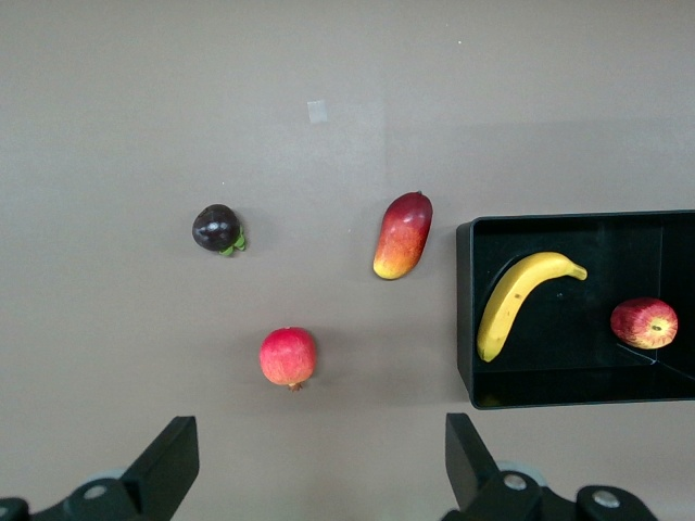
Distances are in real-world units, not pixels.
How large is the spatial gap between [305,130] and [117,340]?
16.04 inches

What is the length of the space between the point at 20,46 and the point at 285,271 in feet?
1.52

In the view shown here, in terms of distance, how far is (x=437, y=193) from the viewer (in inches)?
23.32

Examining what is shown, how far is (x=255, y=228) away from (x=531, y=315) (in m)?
0.42

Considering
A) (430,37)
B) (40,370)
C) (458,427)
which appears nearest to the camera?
(458,427)

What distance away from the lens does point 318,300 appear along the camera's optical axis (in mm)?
608

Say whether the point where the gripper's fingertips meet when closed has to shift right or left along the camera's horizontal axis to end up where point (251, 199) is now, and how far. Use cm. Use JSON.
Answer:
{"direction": "left", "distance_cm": 12.9}

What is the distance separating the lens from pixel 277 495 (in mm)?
644

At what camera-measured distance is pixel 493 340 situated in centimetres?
58.1

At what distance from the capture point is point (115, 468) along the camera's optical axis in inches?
25.01

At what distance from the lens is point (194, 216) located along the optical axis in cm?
59.1

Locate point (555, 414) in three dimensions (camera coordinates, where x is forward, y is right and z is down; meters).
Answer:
(0.636, 0.312, 0.227)

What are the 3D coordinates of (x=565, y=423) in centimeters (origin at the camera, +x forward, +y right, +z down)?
(63.8, 32.8, 24.3)

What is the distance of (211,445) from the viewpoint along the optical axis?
63.3 cm

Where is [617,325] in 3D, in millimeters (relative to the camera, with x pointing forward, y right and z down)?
(593, 379, 85)

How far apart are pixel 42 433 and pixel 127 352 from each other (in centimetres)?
18.5

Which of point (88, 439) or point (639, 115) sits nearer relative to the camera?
point (639, 115)

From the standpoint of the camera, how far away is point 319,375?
24.48 inches

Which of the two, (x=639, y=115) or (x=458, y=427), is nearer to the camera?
(x=458, y=427)

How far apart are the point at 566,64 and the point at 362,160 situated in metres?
0.31

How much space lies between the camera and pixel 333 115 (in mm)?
577

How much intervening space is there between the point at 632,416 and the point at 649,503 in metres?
0.15

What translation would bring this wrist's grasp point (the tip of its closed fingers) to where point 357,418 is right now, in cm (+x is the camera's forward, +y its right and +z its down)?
(46.6, 2.1, 16.8)

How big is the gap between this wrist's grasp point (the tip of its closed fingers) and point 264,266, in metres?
0.46

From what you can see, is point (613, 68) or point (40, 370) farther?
point (40, 370)

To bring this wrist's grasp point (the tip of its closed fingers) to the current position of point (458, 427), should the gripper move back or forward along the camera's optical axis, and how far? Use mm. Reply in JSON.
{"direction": "back", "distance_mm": 28}

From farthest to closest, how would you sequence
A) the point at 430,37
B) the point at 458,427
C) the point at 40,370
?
the point at 40,370 > the point at 430,37 > the point at 458,427
